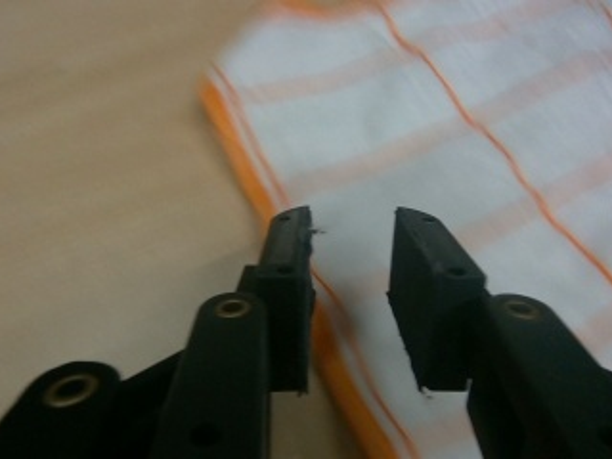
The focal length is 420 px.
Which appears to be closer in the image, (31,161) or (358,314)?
(358,314)

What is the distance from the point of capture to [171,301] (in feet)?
0.43

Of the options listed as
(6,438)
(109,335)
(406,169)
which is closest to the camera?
(6,438)

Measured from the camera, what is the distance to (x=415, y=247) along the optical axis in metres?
0.09

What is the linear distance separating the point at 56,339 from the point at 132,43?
0.437 feet

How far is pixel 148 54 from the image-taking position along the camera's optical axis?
18.5 centimetres

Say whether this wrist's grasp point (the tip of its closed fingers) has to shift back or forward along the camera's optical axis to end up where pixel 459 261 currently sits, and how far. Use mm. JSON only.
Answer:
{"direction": "back", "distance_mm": 34}

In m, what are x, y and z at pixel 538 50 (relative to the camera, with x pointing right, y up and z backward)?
(0.105, 0.081, -0.185)

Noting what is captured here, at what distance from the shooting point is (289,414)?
117 millimetres

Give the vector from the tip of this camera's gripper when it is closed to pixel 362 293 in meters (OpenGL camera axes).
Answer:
(0.006, -0.013, -0.020)

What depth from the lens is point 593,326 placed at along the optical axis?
127 millimetres

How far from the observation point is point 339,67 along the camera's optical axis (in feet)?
0.59

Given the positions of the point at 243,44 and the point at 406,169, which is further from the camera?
the point at 243,44

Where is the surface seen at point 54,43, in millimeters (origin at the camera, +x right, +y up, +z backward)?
(-114, 84, -189)

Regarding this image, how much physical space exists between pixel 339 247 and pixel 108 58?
5.33 inches

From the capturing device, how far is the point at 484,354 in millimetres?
69

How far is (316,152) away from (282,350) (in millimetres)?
96

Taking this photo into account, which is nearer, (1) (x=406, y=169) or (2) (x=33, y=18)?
(1) (x=406, y=169)

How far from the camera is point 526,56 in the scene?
7.22 inches

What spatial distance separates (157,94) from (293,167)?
0.224ft

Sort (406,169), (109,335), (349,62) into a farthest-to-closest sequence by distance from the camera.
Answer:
(349,62), (406,169), (109,335)

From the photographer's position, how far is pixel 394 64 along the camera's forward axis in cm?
18.2

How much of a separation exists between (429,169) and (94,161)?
12.6cm

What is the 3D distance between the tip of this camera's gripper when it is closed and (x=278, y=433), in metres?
0.05

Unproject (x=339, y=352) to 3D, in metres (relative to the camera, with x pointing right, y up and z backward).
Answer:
(0.010, -0.037, -0.124)

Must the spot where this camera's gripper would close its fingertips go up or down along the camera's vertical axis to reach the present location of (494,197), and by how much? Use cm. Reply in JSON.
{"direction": "up", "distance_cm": 1.9}

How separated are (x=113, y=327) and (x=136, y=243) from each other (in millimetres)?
29
